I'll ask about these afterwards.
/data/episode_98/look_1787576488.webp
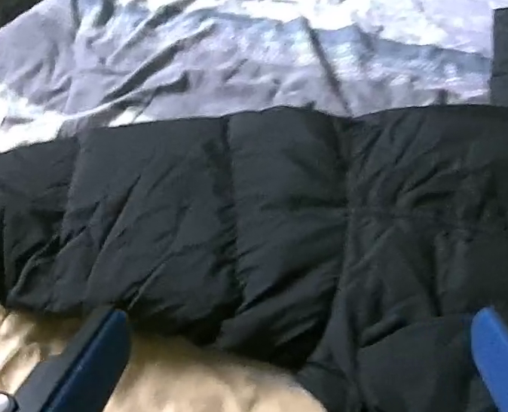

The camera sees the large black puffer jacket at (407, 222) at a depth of 13 inches.
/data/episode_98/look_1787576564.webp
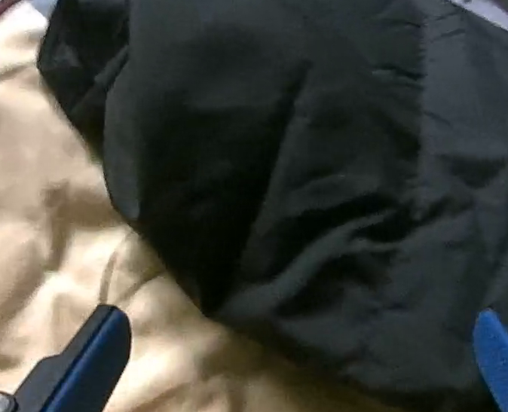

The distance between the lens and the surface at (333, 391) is 6 inches.
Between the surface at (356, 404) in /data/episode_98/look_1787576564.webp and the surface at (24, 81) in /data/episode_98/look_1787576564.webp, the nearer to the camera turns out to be the surface at (356, 404) in /data/episode_98/look_1787576564.webp.
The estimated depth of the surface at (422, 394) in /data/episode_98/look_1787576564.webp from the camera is 4 inches.
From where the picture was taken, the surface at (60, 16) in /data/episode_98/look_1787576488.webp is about 26 inches away.
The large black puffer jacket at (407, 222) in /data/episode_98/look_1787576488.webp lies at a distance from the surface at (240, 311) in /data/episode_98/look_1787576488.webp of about 5 inches.
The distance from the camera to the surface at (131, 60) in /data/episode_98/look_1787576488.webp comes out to 22 inches.
